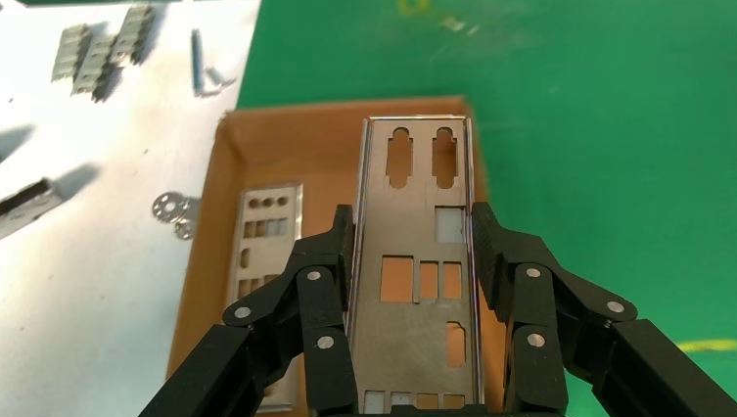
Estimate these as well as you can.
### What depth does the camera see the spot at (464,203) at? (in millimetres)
Around 170 mm.

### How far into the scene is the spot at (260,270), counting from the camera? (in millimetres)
Maybe 303 mm.

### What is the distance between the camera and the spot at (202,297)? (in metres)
0.269 m or so.

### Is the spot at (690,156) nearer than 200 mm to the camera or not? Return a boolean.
false

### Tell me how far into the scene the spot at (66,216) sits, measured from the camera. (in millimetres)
476 mm, roughly.

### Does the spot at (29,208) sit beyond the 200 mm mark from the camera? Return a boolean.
true

